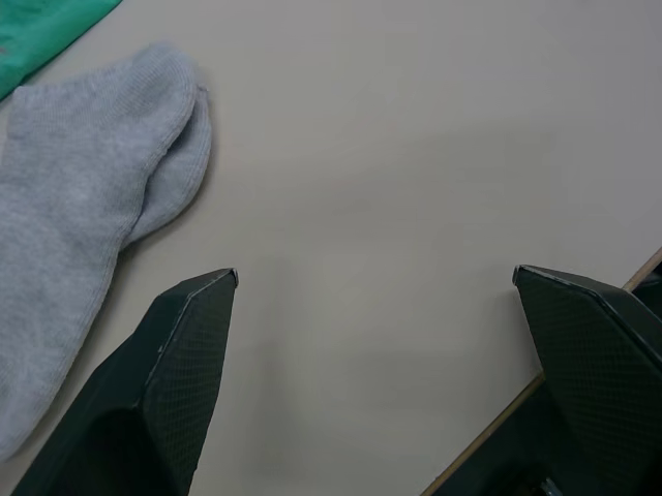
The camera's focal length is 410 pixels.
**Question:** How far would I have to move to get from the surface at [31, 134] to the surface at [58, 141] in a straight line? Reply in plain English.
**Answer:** Roughly 2.0cm.

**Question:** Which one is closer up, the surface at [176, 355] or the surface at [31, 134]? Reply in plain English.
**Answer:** The surface at [176, 355], it seems.

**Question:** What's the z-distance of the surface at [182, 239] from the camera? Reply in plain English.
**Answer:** The depth is 15.4cm.

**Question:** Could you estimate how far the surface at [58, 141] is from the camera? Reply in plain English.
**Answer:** 18.6cm.

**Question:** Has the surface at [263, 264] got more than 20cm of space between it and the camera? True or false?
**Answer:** false

